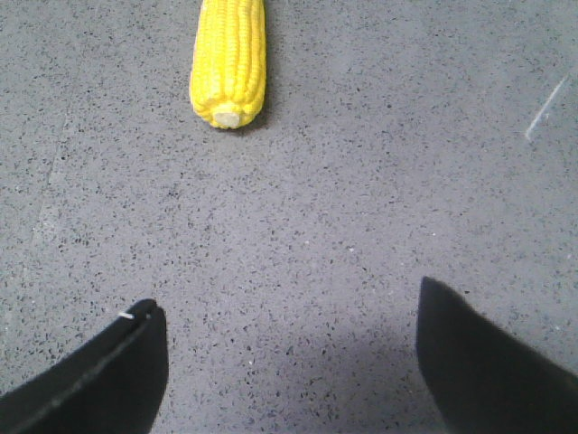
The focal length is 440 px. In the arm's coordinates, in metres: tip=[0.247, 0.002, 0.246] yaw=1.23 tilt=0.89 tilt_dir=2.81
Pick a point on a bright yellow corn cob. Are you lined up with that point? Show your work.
Bright yellow corn cob: pixel (229, 70)
Spot straight below the gripper: (302, 402)
Gap right in the image ~ -0.041 m
Gap up in the image ~ 0.194 m
Image right, in the arm's axes = (cos(yaw), sin(yaw)) = (cos(1.23), sin(1.23)) = (0.334, 0.942)
Image up, in the arm's axes = (-sin(yaw), cos(yaw)) = (-0.942, 0.334)
Move = gap right * image right + gap up * image up = -0.041 * (0.334, 0.942) + 0.194 * (-0.942, 0.334) = (-0.196, 0.026) m
Goal = tip + move = (0.247, 0.002) + (-0.196, 0.026) = (0.051, 0.028) m
Length of the move = sqrt((-0.196)**2 + 0.026**2) = 0.198 m
Lined up (within 0.02 m)? 0.198 >= 0.02, so no
